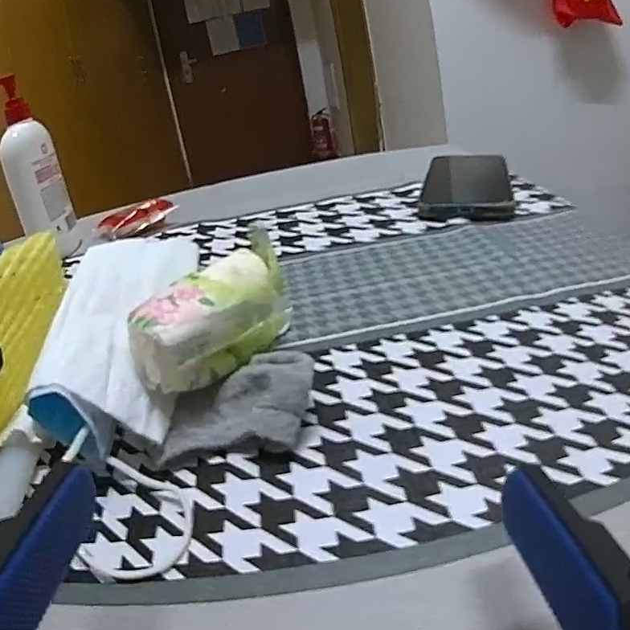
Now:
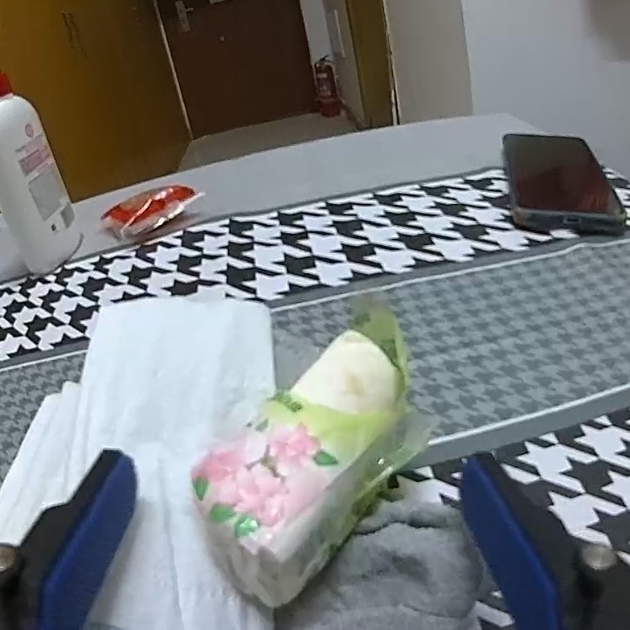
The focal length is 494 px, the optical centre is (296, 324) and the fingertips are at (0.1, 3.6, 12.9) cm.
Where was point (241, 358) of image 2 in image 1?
[172, 272]
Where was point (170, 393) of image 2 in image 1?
[124, 289]
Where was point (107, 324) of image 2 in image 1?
[88, 257]
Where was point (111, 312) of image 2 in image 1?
[90, 254]
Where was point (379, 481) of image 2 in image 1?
[250, 336]
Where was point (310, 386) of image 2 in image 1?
[207, 272]
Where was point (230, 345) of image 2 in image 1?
[166, 264]
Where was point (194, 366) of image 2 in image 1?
[141, 276]
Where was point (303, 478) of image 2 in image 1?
[190, 308]
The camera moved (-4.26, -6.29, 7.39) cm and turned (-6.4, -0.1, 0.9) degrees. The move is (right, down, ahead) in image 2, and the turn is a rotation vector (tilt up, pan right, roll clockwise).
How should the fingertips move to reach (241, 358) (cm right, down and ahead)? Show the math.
In image 1: (172, 272)
Lens distortion: small
Without the rotation = (172, 272) rotated by (6.4, 0.1, -0.9) degrees = (169, 217)
Shift in y = 217 - 358 = -141 px
Pixels from centre = 217 - 324 = -107 px
Depth = (focal length * move down - pixels from centre * move ahead) / shift = (494 * (-6.29) - (-107) * 7.39) / (-141) = (-3107.26 - (-790.73)) / (-141) = -2316.53 / (-141) = 16.4 cm
Right of the camera = (x - centre x) * depth / focal length = (241 - 296) * 16.4 / 494 = -1.8 cm
Down from the camera = (y - centre y) * depth / focal length = (358 - 324) * 16.4 / 494 = 1.1 cm
Offset = (right, down, depth) - fingertips = (-1.8, 1.1, 16.4) - (0.1, 3.6, 12.9) = (-1.9, -2.5, 3.5) cm
Between the fingers? no
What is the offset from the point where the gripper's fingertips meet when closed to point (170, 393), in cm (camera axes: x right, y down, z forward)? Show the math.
In image 1: (124, 289)
Lens distortion: small
Without the rotation = (124, 289) rotated by (6.4, 0.1, -0.9) degrees = (122, 236)
Shift in y = 236 - 393 = -157 px
Pixels from centre = 236 - 324 = -88 px
Depth = (focal length * move down - pixels from centre * move ahead) / shift = (494 * (-6.29) - (-88) * 7.39) / (-157) = (-3107.26 - (-650.32)) / (-157) = -2456.94 / (-157) = 15.6 cm
Right of the camera = (x - centre x) * depth / focal length = (170 - 296) * 15.6 / 494 = -4.0 cm
Down from the camera = (y - centre y) * depth / focal length = (393 - 324) * 15.6 / 494 = 2.2 cm
Offset = (right, down, depth) - fingertips = (-4.0, 2.2, 15.6) - (0.1, 3.6, 12.9) = (-4.1, -1.4, 2.7) cm
Between the fingers? no
